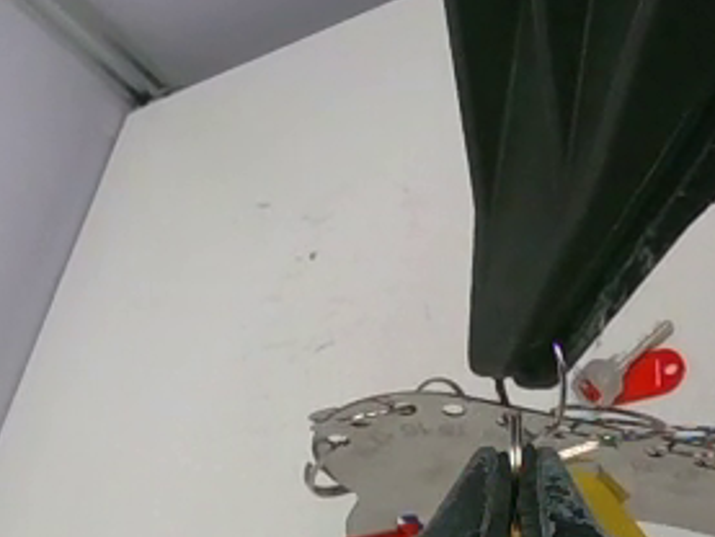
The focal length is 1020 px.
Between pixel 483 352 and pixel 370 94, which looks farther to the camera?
pixel 370 94

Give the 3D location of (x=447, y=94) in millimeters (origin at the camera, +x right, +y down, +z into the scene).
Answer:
(58, -107, 635)

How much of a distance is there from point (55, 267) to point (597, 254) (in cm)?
72.9

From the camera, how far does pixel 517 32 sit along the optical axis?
174mm

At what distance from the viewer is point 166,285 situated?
0.71 metres

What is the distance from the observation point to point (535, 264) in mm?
156

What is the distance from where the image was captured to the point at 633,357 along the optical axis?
434 mm

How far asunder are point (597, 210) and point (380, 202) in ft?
1.54

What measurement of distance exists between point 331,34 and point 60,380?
310mm

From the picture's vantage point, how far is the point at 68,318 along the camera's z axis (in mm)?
760

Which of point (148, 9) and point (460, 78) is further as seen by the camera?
point (148, 9)

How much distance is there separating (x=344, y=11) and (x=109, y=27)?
209mm

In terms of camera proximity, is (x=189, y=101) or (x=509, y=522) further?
(x=189, y=101)

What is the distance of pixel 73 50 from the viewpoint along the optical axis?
35.54 inches

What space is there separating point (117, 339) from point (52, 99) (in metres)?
0.26

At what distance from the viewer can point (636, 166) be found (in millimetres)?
142

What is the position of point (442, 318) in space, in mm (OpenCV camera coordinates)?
(45, 27, 527)

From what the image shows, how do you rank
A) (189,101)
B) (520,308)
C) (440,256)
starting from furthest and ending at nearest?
1. (189,101)
2. (440,256)
3. (520,308)

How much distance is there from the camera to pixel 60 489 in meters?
0.65

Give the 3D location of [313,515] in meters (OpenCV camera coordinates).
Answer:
(-0.021, 0.123, 0.505)

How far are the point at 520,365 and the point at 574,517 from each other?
0.180ft

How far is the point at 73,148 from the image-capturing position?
87.5 cm

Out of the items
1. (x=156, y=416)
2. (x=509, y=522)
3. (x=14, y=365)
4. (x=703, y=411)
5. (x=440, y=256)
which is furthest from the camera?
(x=14, y=365)
